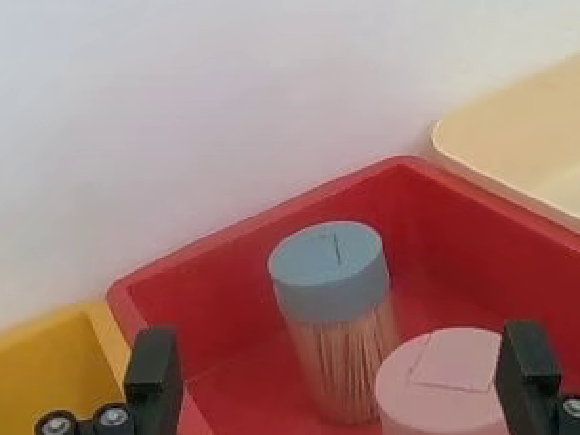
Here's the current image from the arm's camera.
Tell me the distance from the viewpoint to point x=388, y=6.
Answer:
It's 40cm away.
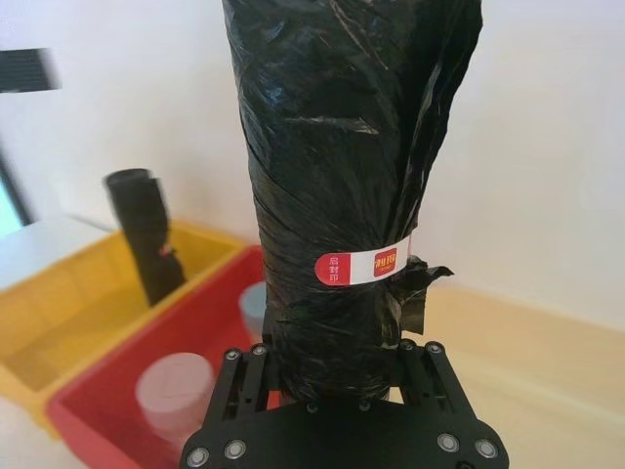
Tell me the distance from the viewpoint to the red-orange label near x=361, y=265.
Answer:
It's 10cm away.
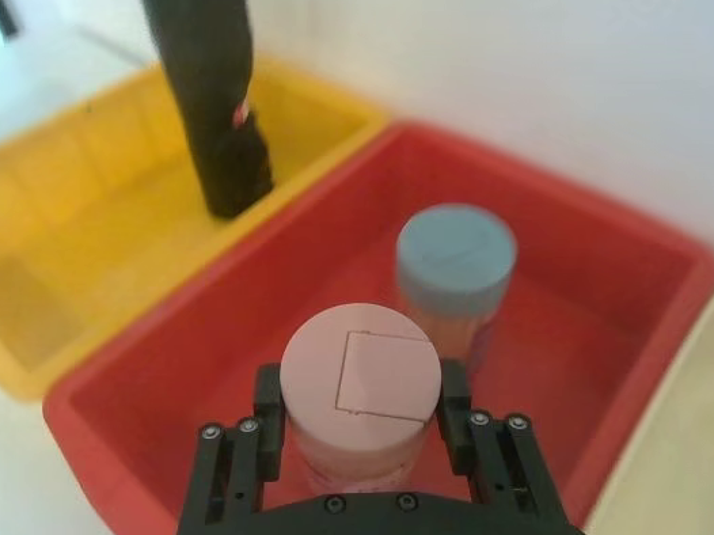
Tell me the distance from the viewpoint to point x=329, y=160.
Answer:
It's 29cm away.
